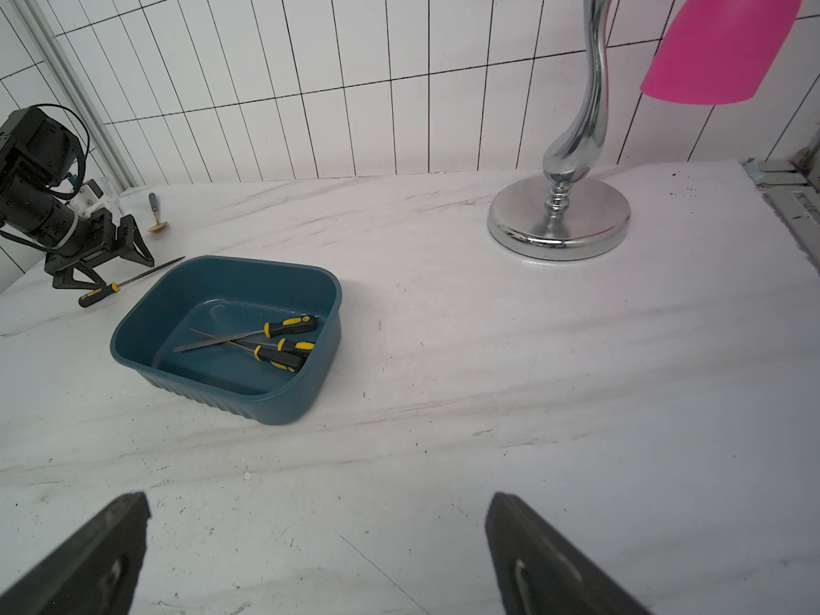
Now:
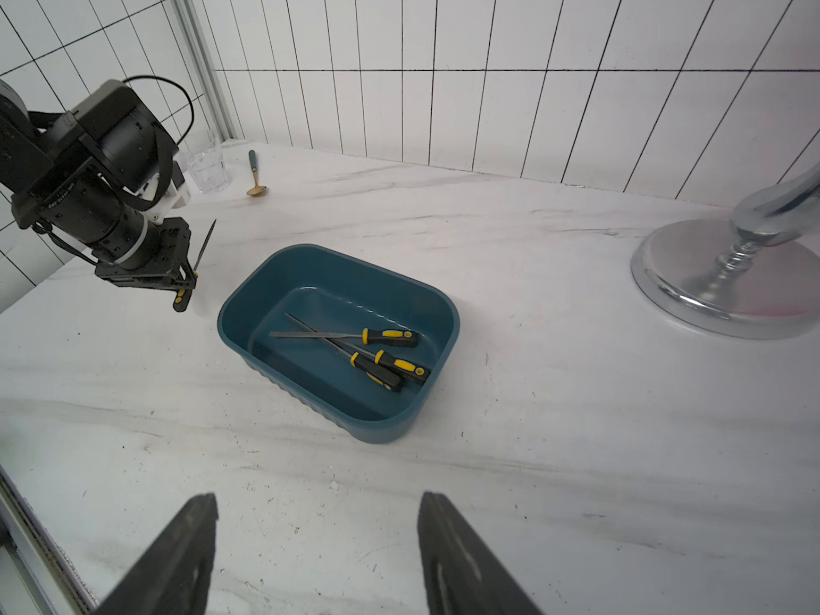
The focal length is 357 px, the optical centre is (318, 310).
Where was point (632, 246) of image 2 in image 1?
[486, 209]
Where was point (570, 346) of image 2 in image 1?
[448, 297]
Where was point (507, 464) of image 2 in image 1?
[405, 410]
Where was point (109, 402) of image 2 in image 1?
[0, 463]
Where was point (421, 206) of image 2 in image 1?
[314, 212]
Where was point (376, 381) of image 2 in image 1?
[279, 366]
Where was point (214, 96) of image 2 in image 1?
[107, 149]
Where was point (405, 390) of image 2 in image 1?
[304, 366]
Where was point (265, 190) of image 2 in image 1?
[166, 225]
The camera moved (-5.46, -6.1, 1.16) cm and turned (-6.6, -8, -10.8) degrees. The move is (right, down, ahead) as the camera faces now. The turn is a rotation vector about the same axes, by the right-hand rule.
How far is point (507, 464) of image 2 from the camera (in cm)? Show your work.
Same point in image 1: (405, 410)
Lens distortion: small, but non-square pixels can throw off triangulation
Depth by eye ≈ 31.6 cm
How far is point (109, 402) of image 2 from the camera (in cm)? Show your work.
Same point in image 1: (0, 463)
Lens distortion: small, but non-square pixels can throw off triangulation
Depth by eye ≈ 44.4 cm
